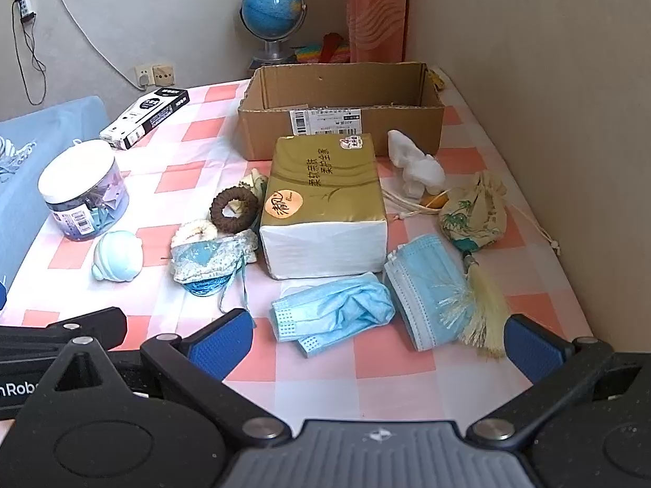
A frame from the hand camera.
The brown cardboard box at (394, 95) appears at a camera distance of 21 in.
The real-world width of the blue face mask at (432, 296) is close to 2 in.
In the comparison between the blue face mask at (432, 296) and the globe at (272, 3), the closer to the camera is the blue face mask.
